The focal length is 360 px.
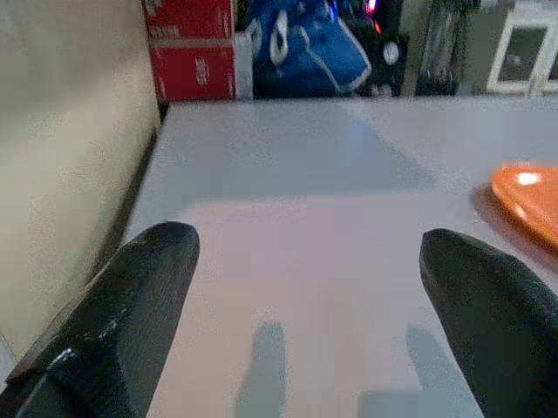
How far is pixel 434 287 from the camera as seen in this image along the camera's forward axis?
0.303 feet

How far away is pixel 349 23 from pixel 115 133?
2.679 ft

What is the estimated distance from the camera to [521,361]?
2.49 inches

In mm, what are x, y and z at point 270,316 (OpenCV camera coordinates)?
(-6, 59, 196)

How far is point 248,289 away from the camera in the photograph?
21.6cm

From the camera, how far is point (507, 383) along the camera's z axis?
67 mm

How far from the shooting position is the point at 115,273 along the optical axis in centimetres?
6.9

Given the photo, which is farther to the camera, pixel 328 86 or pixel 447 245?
pixel 328 86

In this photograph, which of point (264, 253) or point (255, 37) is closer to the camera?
point (264, 253)

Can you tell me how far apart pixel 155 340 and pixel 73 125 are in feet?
0.940

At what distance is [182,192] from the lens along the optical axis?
0.334 meters

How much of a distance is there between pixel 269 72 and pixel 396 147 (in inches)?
16.15

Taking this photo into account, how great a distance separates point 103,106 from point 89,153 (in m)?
0.075

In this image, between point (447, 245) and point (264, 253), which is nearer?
point (447, 245)

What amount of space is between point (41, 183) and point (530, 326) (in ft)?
0.900

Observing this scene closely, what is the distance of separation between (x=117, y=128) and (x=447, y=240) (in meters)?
0.414

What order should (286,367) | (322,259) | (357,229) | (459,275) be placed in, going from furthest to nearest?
(357,229)
(322,259)
(286,367)
(459,275)

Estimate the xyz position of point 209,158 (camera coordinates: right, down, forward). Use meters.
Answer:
(-0.083, -0.059, 0.409)

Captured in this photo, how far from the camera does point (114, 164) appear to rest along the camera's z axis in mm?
394

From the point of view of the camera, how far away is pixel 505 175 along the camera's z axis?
1.075ft

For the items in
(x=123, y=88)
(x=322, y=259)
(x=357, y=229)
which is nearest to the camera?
(x=322, y=259)

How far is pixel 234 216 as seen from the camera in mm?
295

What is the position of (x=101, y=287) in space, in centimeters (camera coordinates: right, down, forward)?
(-3.3, 1.4, 6.5)
